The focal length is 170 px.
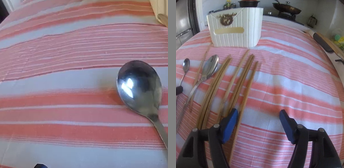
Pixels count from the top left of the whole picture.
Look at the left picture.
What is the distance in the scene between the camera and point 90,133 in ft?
0.432

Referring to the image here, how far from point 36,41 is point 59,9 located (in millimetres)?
100

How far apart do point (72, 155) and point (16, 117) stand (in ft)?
0.259

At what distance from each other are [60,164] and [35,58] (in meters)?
0.147

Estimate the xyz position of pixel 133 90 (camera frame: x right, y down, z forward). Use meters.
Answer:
(0.036, 0.004, 0.125)

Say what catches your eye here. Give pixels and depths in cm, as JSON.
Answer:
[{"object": "small spoon", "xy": [140, 90], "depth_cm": 12.4}]

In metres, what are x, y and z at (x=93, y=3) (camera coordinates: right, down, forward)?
(0.010, -0.143, 0.290)

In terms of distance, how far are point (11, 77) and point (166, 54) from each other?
188 mm

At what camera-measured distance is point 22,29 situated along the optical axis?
1.034ft

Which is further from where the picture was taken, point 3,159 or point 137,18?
point 137,18

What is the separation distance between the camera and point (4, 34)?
1.109 feet

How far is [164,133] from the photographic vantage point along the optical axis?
4.38 inches

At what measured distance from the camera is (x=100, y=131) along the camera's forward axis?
13.0cm

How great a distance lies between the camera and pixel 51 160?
0.126 metres

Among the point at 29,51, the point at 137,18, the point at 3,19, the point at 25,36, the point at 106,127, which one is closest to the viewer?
the point at 106,127

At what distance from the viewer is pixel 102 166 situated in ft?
0.364

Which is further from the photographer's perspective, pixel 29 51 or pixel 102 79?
pixel 29 51

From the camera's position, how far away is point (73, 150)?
12.6 centimetres
